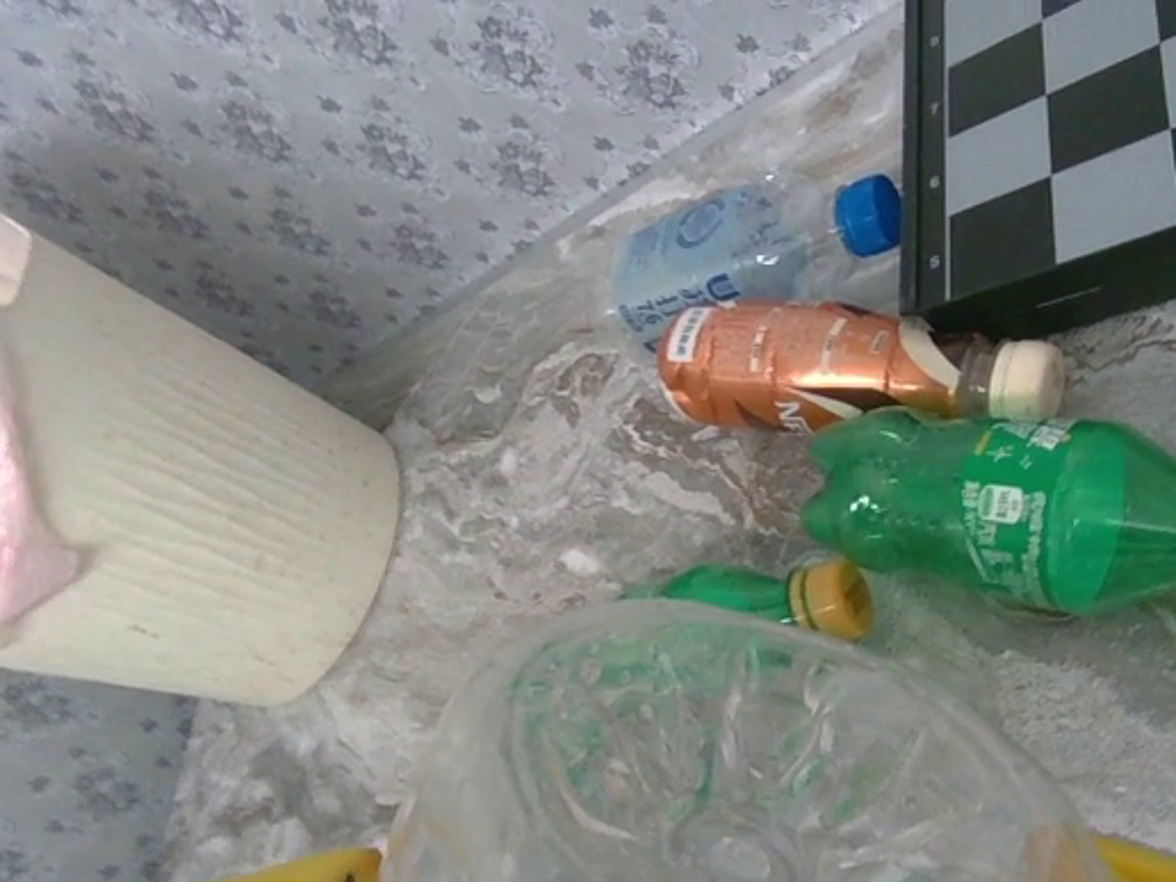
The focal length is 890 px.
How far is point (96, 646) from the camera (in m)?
0.51
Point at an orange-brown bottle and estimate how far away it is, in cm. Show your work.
Pixel: (762, 365)
Edge pixels: (659, 368), (1063, 368)
Apparent size = 1063 − 659 = 404 px
True size ≈ 16.4 cm
Depth = focal length × true size / apparent size = 890 × 16.4 / 404 = 36.1 cm
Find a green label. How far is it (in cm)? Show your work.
Pixel: (1010, 472)
Edge pixels: (1002, 591), (1020, 423)
Apparent size = √((1020 − 1002)² + (591 − 423)²) = 169 px
True size ≈ 5.3 cm
Depth = focal length × true size / apparent size = 890 × 5.3 / 169 = 27.9 cm
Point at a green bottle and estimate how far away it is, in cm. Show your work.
Pixel: (1070, 518)
Edge pixels: (1059, 609), (1071, 422)
Apparent size = √((1071 − 1059)² + (609 − 422)²) = 187 px
True size ≈ 5.7 cm
Depth = focal length × true size / apparent size = 890 × 5.7 / 187 = 27.1 cm
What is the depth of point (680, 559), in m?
0.43
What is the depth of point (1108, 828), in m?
0.28
